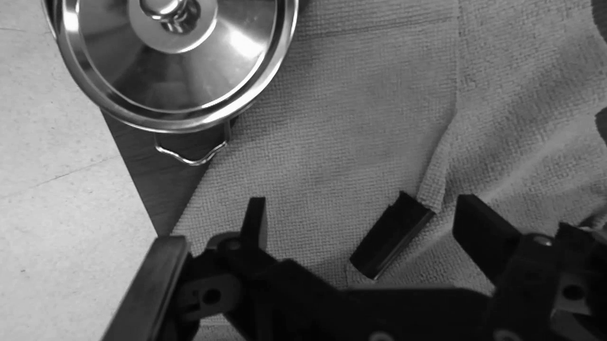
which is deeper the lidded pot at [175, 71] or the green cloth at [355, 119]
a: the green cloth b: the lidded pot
a: the green cloth
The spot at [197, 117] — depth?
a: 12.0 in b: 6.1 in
b: 6.1 in
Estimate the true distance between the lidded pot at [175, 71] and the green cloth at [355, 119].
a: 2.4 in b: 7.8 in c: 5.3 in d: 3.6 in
d: 3.6 in
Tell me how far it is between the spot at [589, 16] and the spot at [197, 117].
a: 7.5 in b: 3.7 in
a: 7.5 in
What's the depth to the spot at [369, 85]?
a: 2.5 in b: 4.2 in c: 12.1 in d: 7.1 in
d: 7.1 in
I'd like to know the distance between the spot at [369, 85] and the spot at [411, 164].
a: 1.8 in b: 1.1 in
a: 1.8 in
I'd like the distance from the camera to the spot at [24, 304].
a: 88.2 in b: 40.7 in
b: 40.7 in
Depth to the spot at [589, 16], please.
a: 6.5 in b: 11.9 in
a: 6.5 in
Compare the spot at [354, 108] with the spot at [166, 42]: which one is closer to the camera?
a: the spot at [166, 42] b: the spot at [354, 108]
a: the spot at [166, 42]
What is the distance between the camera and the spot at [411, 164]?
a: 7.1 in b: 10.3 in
a: 7.1 in
